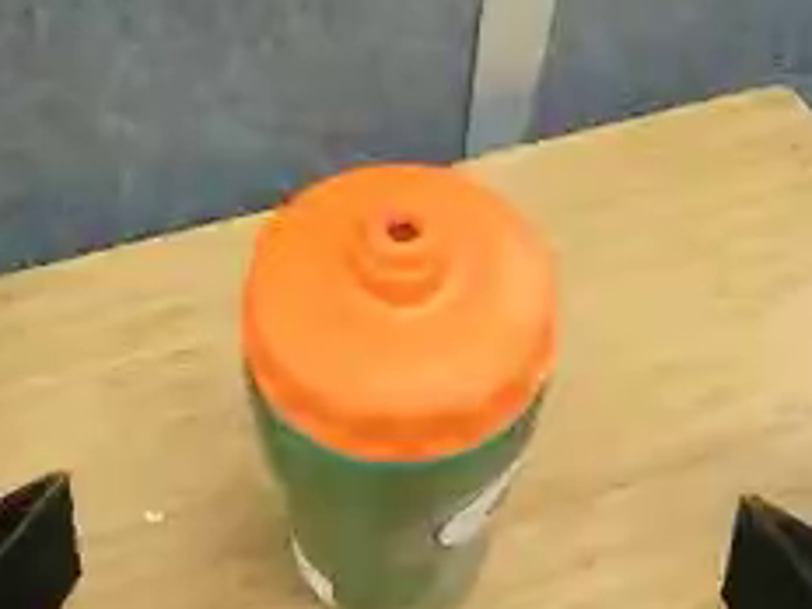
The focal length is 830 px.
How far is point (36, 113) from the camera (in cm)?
38.2
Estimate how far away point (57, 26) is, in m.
0.349
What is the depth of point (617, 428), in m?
0.383
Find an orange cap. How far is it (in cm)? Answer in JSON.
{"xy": [404, 285], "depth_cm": 16.5}
